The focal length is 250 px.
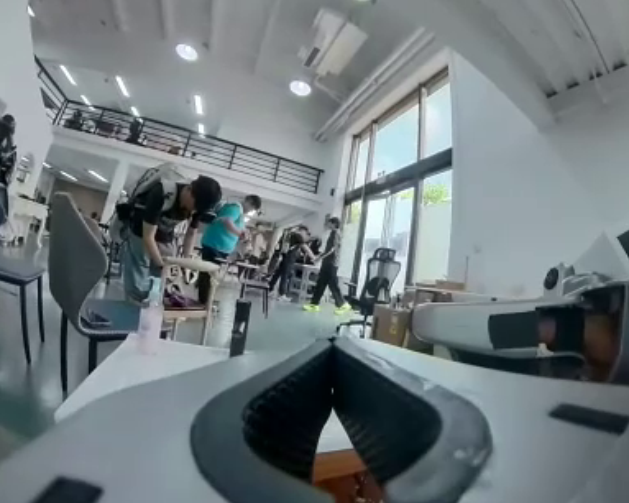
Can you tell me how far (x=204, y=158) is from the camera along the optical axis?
220.23 inches

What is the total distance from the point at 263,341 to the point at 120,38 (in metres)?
7.699

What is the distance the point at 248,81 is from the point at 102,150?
3.987 meters

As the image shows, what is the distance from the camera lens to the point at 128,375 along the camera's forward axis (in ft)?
1.406

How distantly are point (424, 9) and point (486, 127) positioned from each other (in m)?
1.861

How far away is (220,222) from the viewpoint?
103.37 inches

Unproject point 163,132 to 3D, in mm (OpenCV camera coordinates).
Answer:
(-3811, -2861, 5213)

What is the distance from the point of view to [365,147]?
548.5 cm

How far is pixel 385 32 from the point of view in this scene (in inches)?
136.95

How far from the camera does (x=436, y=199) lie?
3334 mm

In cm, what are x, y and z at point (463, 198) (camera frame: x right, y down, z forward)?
(172.6, -58.4, 254.0)

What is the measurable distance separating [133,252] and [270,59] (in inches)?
230.13

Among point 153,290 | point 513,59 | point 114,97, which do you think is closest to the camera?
point 153,290

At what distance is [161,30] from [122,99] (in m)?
2.001

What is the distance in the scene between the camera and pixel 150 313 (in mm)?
548

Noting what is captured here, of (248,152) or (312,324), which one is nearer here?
(312,324)

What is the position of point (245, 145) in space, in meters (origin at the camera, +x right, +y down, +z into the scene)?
(-1.809, -2.704, 5.918)

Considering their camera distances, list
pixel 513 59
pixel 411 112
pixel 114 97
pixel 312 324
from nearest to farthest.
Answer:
pixel 513 59
pixel 312 324
pixel 411 112
pixel 114 97

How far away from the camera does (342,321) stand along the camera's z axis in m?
3.736

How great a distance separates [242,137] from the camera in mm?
5837

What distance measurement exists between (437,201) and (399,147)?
1.595 m

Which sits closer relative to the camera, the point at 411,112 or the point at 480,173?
the point at 480,173

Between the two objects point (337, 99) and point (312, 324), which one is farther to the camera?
point (337, 99)
